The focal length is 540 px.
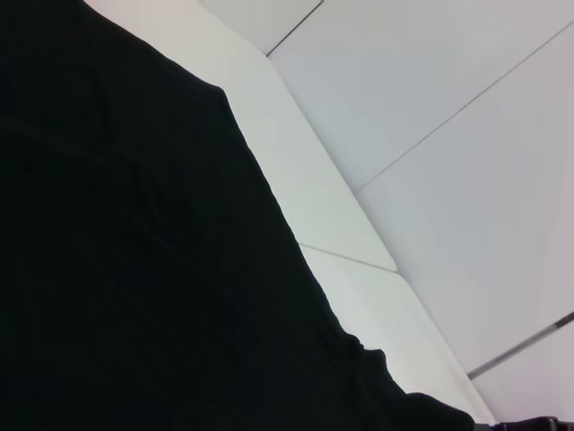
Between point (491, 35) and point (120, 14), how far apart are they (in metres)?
0.63

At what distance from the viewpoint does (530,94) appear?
90.7cm

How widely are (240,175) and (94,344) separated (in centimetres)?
36.7

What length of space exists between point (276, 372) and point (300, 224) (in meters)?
0.30

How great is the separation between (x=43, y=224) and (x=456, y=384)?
67.5 centimetres

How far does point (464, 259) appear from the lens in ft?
3.06

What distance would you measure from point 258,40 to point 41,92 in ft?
2.61

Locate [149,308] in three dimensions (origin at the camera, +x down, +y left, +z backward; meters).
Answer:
(0.062, 0.091, -0.380)

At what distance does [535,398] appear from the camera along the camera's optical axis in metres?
0.84

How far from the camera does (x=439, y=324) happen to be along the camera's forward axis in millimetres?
940

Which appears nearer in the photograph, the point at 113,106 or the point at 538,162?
the point at 113,106

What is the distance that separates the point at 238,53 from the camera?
1.03 m

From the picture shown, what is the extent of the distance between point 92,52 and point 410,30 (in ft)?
2.23

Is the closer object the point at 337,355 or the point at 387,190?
the point at 337,355

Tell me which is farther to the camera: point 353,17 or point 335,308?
point 353,17

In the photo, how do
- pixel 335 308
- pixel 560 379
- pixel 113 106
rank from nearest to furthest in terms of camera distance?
1. pixel 113 106
2. pixel 335 308
3. pixel 560 379

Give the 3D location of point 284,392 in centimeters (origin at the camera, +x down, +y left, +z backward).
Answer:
(14.1, -0.3, -44.4)

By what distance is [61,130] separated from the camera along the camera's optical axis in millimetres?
430

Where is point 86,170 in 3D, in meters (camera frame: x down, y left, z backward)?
(-0.038, 0.149, -0.422)

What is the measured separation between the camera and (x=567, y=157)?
0.86m

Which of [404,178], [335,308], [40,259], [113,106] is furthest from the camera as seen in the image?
[404,178]

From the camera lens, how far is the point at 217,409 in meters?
0.37

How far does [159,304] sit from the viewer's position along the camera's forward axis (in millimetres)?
390
